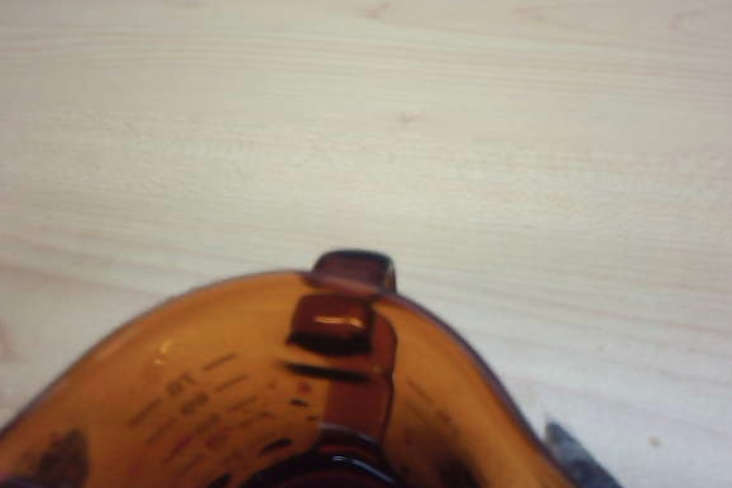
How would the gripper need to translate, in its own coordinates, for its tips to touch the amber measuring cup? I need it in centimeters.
Shift 0.5 cm left, 1.0 cm up and 0.0 cm back.
